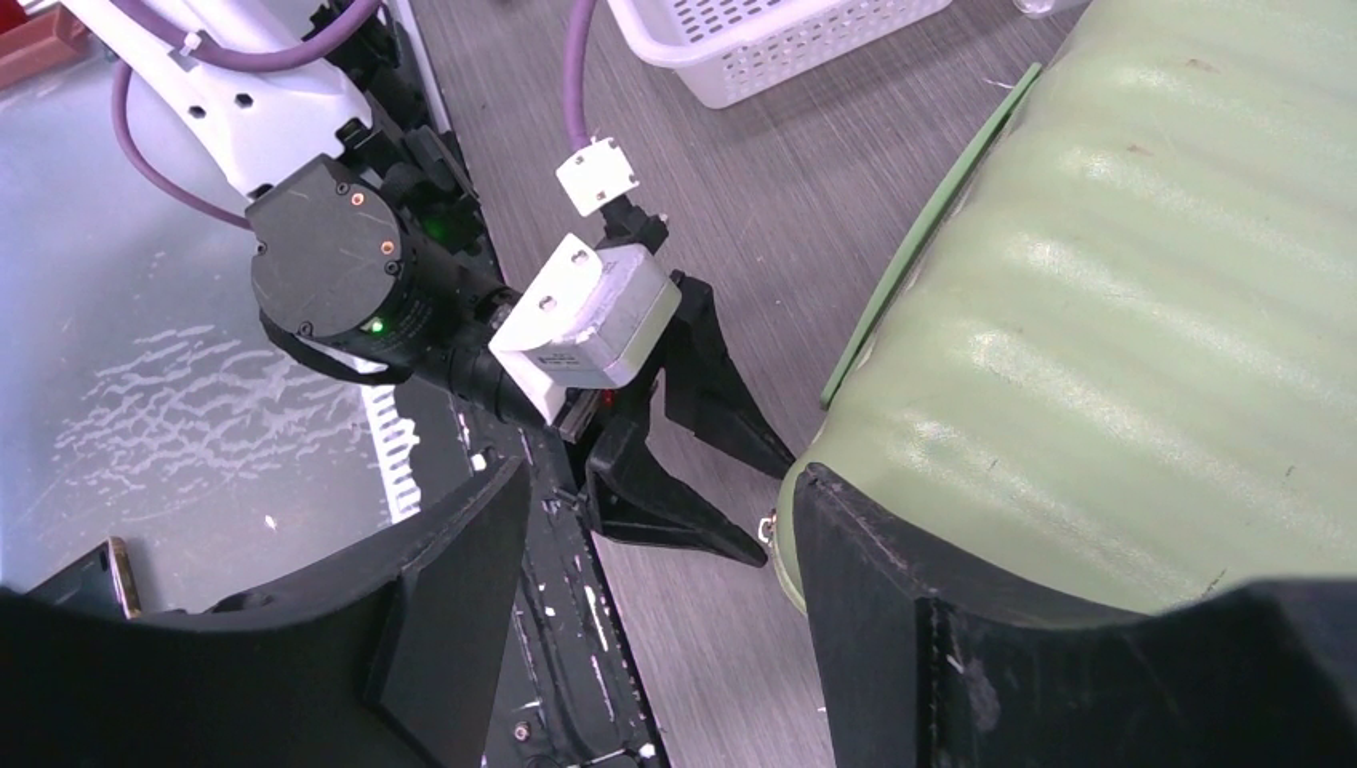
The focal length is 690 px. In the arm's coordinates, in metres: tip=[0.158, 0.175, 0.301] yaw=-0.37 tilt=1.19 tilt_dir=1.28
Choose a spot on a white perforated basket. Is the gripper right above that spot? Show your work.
White perforated basket: at (736, 44)
Where the gripper would land: (733, 545)
Offset right in the picture ~ 0.009 m
Offset up in the picture ~ 0.286 m
Picture right, in the arm's axes = (cos(yaw), sin(yaw)) = (cos(-0.37), sin(-0.37)) = (0.932, -0.362)
Picture up, in the arm's axes = (-sin(yaw), cos(yaw)) = (0.362, 0.932)
Move = offset right * picture right + offset up * picture up = 0.009 * (0.932, -0.362) + 0.286 * (0.362, 0.932) = (0.112, 0.263) m
New position = tip + move = (0.158, 0.175) + (0.112, 0.263) = (0.270, 0.438) m
Distance to move = sqrt(0.112**2 + 0.263**2) = 0.286 m
Lined up (within 0.02 m)? 0.286 >= 0.02, so no
